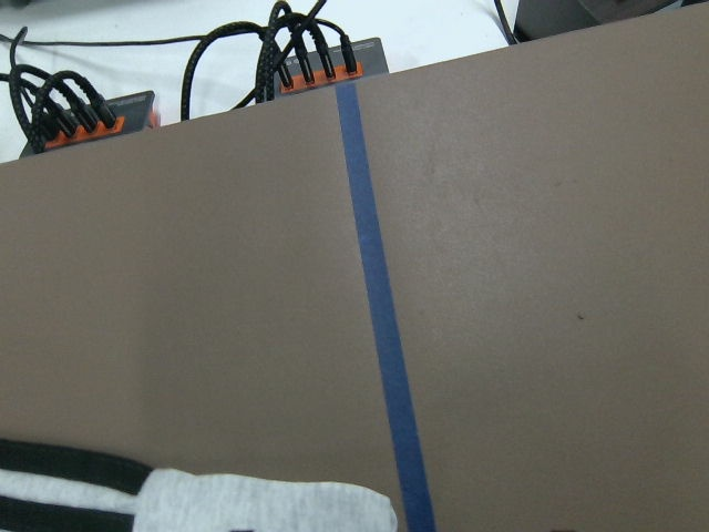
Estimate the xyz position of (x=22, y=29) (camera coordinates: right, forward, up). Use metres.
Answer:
(-0.299, 0.456, 0.211)

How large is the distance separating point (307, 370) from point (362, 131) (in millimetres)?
117

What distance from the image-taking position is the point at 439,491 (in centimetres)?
18.6

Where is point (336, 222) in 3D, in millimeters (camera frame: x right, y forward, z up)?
(-9, 232, 19)

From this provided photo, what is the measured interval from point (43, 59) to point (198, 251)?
0.336 m

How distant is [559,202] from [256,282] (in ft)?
0.447

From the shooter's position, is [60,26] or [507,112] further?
[60,26]

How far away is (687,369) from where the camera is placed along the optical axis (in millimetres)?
189

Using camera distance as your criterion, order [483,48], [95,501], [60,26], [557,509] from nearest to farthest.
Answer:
[557,509], [95,501], [483,48], [60,26]

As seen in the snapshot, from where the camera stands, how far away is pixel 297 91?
1.143ft

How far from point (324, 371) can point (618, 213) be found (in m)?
0.140

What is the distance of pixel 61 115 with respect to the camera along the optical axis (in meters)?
0.352

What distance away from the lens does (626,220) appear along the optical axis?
0.213 metres

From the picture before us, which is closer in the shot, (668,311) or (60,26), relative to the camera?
(668,311)

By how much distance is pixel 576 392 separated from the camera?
0.191 meters

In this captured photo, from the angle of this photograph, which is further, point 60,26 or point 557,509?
point 60,26

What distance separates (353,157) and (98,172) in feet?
0.432

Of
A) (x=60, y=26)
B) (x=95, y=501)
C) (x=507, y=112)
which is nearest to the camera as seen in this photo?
(x=95, y=501)

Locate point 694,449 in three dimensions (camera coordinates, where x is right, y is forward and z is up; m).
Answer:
(0.119, 0.179, -0.065)

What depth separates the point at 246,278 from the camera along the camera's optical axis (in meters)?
0.227

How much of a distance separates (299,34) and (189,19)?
17.4cm

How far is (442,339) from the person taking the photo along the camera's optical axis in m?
0.205

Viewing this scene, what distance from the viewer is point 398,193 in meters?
0.233
